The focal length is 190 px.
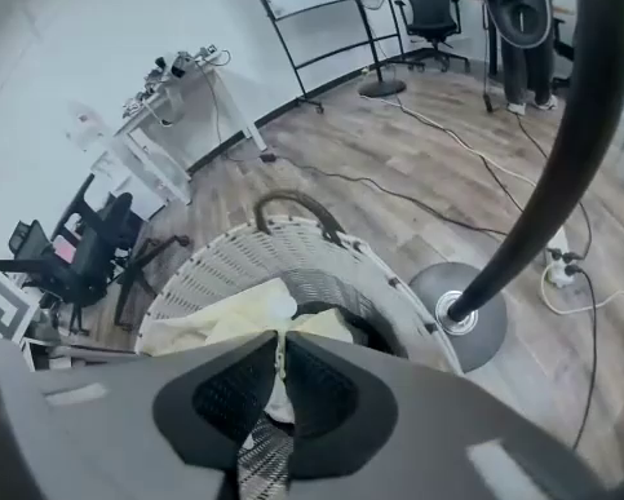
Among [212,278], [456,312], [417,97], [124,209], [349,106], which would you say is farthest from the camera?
[349,106]

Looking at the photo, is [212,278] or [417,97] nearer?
[212,278]

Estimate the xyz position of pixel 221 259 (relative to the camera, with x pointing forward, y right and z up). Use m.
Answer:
(0.314, -0.155, -0.017)

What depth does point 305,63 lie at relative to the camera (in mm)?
1247

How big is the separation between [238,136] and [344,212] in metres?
1.570

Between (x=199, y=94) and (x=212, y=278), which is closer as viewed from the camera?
(x=212, y=278)

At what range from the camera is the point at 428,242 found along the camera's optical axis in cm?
58.7

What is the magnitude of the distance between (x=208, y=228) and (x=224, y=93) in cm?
133.6

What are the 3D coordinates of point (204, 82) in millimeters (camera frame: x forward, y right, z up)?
(1005, -752, 1238)

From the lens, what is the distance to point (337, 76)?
1.691 metres

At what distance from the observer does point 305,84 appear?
1.622 meters

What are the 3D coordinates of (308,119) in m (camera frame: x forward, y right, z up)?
(1.419, -0.008, 1.073)

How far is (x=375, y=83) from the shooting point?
4.635 ft

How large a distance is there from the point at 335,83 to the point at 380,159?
5.315 ft

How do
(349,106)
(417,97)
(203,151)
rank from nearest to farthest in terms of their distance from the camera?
(417,97), (349,106), (203,151)

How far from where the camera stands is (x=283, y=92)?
157.2 cm

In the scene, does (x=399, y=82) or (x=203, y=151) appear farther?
(x=203, y=151)

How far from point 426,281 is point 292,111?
1924 mm

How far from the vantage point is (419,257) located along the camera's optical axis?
570mm

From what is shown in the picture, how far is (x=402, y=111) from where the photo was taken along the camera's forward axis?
1054 millimetres

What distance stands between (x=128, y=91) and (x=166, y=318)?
77.75 inches

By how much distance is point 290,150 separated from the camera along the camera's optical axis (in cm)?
121.2

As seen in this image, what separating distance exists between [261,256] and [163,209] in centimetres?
175.1
